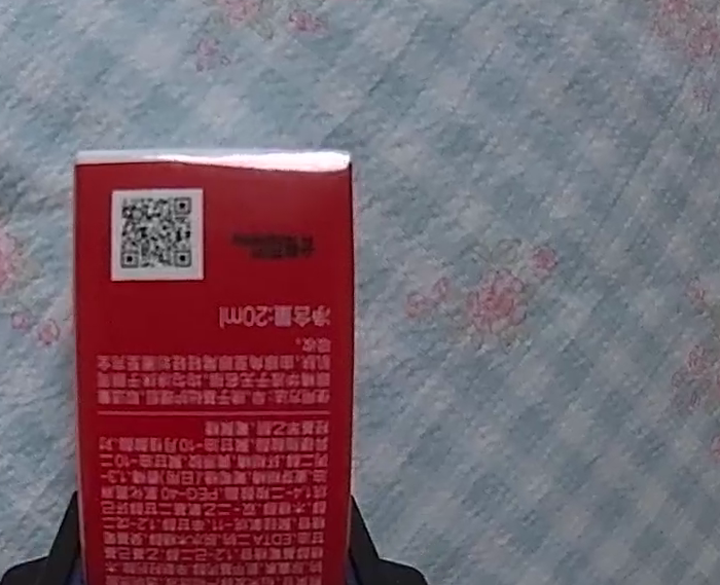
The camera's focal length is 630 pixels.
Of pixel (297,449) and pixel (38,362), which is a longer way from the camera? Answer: pixel (38,362)
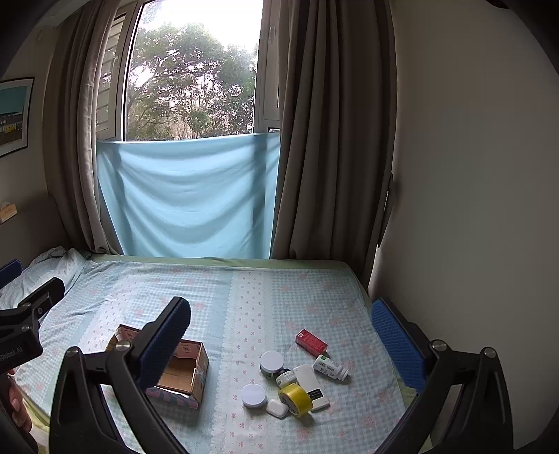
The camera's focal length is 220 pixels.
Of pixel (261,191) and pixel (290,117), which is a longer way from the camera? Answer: pixel (261,191)
